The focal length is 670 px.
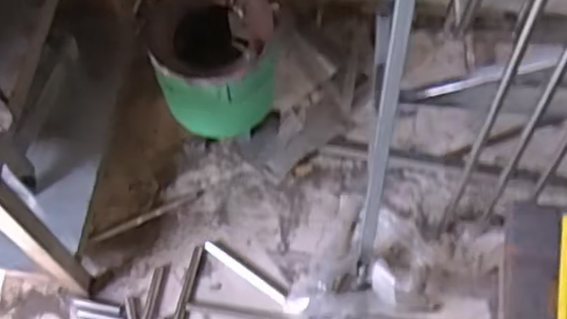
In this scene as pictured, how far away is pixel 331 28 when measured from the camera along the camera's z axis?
1.608 meters

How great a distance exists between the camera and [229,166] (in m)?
1.466

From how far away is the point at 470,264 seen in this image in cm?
136.6

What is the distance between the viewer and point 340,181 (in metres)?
1.445

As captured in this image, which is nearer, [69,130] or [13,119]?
[13,119]

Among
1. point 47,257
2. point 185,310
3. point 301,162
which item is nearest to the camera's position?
point 47,257

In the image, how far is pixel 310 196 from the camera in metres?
1.434

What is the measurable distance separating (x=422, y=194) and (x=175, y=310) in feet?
1.889

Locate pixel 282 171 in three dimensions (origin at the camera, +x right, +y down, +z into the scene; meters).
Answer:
(-0.003, 0.028, 1.462)

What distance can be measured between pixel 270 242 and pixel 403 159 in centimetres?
34.7

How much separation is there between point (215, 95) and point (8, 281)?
56.2 centimetres

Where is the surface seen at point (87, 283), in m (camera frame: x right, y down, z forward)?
(-0.384, 0.244, 1.295)

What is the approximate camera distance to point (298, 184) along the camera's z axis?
4.745 feet

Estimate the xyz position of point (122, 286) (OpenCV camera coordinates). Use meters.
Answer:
(-0.327, 0.258, 1.344)

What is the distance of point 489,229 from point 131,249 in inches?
29.67

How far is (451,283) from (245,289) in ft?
1.384

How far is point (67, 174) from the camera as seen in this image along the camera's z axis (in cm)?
135.7

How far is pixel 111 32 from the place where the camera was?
1.436 metres

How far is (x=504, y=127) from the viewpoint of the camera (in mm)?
1400

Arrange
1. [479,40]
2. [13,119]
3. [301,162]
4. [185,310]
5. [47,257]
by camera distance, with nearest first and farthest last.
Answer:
[13,119] → [47,257] → [185,310] → [301,162] → [479,40]

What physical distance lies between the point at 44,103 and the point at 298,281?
600 millimetres

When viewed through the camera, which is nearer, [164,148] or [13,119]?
[13,119]

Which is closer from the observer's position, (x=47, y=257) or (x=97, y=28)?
(x=47, y=257)
